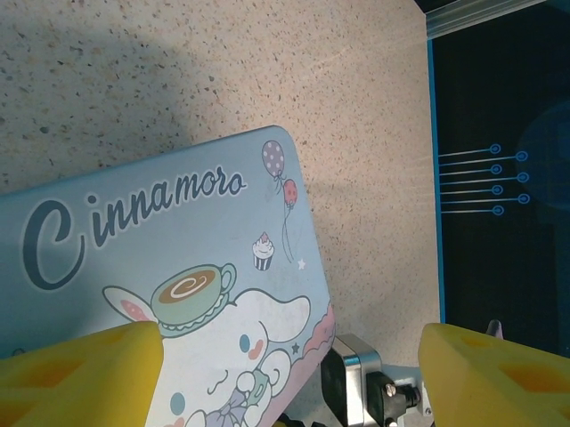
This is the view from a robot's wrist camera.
farther from lens, point x=407, y=24 or the tin near x=178, y=231 - Point x=407, y=24
3D dist point x=527, y=334 to the tin near x=178, y=231 - 692 mm
depth reading for point x=32, y=247 - 88 mm
point x=36, y=187 vs point x=121, y=19 farther - Point x=121, y=19
